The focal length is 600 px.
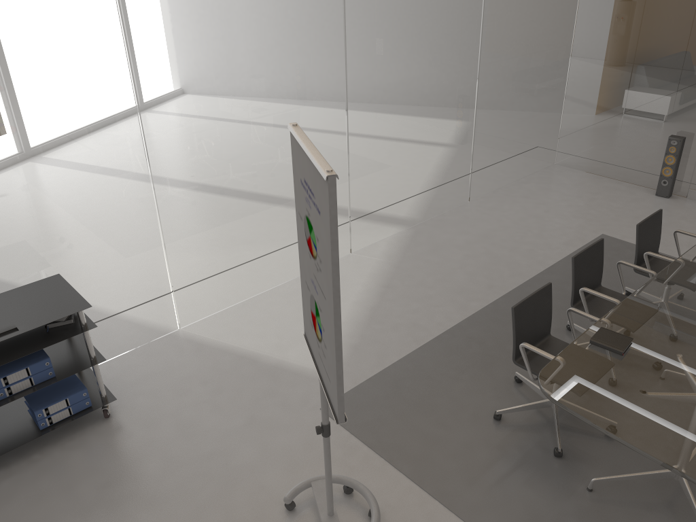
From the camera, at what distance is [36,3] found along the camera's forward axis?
3.45 metres

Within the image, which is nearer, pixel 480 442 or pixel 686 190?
pixel 480 442

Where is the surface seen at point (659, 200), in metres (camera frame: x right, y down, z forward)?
(3.61, -0.70, 6.98)

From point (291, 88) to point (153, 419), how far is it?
2.71 meters

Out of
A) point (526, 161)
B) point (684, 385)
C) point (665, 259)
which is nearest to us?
point (684, 385)

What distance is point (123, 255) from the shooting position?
4337mm

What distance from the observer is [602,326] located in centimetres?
352

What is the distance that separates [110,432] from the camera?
3.87 meters

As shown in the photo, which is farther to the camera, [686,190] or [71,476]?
[686,190]

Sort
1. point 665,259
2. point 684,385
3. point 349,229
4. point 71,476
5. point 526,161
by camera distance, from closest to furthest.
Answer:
point 684,385 → point 71,476 → point 665,259 → point 349,229 → point 526,161

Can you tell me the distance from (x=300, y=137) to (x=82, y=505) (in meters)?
2.49

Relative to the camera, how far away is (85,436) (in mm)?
3853

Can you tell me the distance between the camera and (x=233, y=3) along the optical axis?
425 centimetres

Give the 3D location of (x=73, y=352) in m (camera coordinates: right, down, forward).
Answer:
(-1.77, 0.59, 3.88)

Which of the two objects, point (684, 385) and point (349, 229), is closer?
point (684, 385)

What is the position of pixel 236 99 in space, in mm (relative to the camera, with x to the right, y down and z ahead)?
(-836, -1214, 4532)

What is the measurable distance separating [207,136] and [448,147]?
2917 mm

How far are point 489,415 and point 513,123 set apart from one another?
4.30 metres

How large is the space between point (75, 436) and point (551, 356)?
2.98m

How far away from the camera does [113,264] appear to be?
14.1 feet

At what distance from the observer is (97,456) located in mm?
3694

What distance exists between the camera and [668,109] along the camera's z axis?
6.84 m

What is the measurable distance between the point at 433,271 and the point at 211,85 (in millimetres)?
2589
